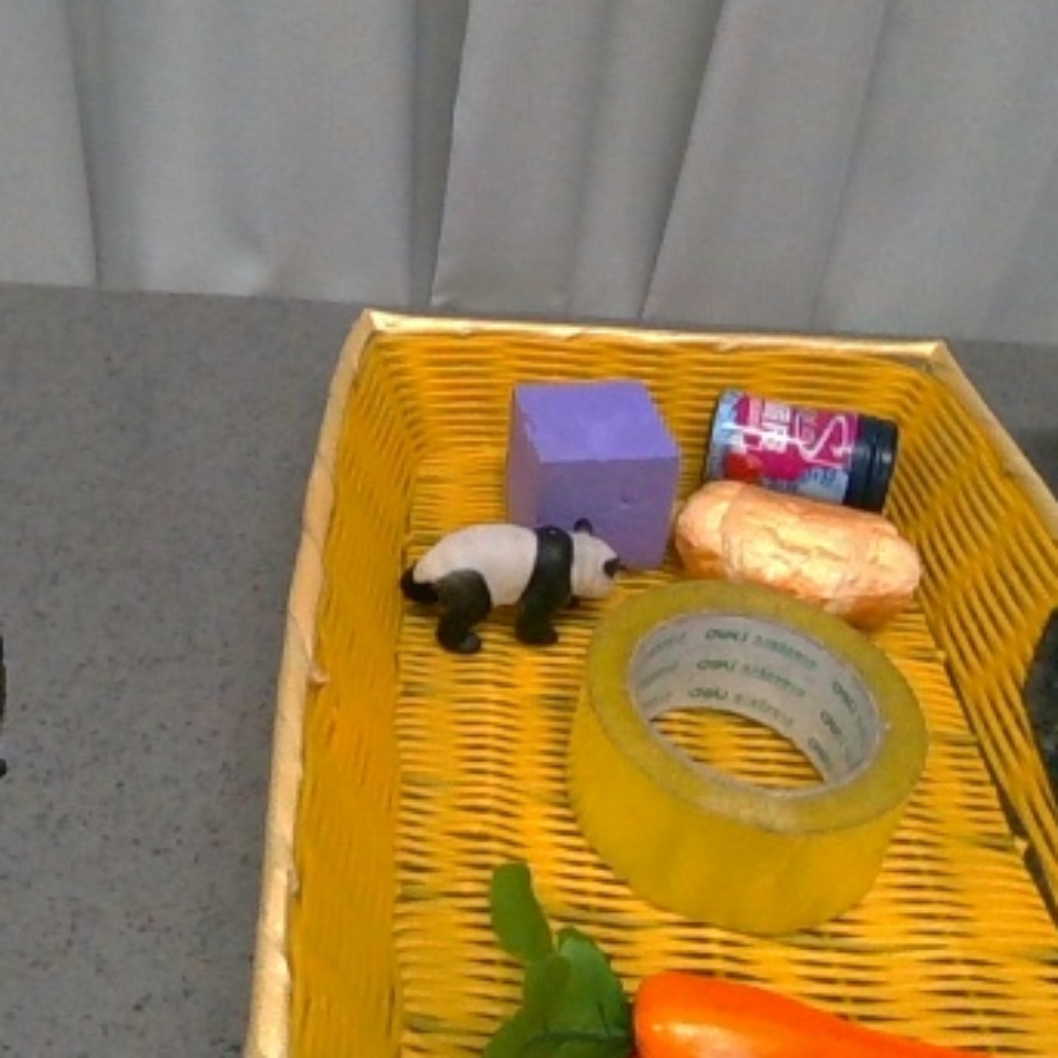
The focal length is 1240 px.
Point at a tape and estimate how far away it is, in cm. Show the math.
Location: (723, 849)
Edges: (579, 703), (901, 810)
Size in pixels = sqrt((901 - 579)^2 + (810 - 703)^2) = 339 px
Physical size: about 10.1 cm
Distance from the camera = focal length * physical size / size in pixels = 1240 * 10.1 / 339 = 36.9 cm
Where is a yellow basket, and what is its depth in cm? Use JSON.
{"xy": [424, 760], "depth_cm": 43.8}
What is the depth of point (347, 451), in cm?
50.0
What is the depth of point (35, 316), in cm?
70.2
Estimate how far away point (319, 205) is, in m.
0.695
